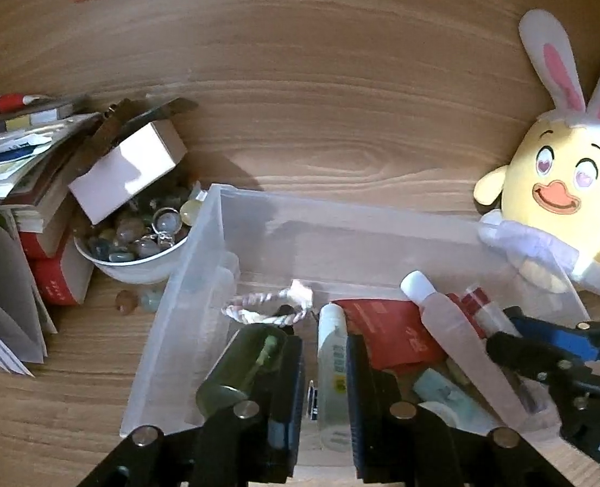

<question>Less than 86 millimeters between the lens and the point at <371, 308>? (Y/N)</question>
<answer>N</answer>
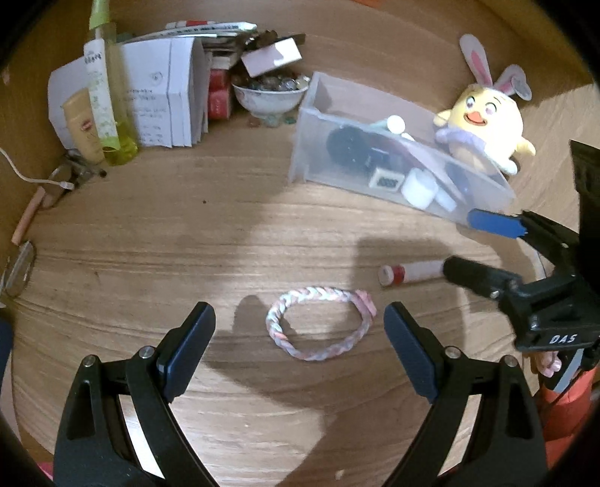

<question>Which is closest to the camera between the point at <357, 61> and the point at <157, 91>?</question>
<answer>point at <157, 91></answer>
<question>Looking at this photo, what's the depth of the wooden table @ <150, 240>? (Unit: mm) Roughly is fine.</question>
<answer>155</answer>
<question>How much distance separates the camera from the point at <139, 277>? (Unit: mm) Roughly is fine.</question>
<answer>136</answer>
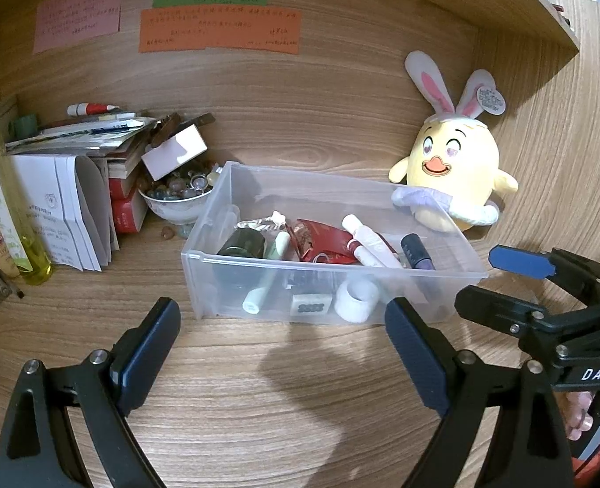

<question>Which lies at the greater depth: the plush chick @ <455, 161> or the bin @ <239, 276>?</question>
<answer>plush chick</answer>
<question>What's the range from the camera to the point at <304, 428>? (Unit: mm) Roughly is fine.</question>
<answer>160</answer>
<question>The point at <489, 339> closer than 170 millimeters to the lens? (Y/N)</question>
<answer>N</answer>
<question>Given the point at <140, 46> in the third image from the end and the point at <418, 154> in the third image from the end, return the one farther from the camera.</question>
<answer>point at <418, 154> in the third image from the end</answer>
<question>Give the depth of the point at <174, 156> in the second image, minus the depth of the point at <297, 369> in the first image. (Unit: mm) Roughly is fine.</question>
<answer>122</answer>
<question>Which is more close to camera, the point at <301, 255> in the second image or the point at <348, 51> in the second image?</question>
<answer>point at <301, 255> in the second image</answer>
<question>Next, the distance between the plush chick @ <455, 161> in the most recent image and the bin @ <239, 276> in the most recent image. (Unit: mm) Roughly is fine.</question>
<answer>307</answer>
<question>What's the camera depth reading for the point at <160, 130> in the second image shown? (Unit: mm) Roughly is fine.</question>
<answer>204</answer>
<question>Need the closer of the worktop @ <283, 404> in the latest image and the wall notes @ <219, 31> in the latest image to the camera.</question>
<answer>worktop</answer>
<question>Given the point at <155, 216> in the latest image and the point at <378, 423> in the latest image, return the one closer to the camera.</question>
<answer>point at <378, 423> in the latest image</answer>
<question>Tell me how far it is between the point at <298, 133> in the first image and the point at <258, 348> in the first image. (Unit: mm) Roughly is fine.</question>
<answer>185</answer>
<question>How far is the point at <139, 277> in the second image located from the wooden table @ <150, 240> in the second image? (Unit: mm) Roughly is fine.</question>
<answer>33</answer>
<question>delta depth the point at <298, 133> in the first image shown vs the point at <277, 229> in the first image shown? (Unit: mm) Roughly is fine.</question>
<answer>41</answer>
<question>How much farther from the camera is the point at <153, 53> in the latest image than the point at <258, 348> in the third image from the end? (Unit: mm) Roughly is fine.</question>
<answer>77</answer>
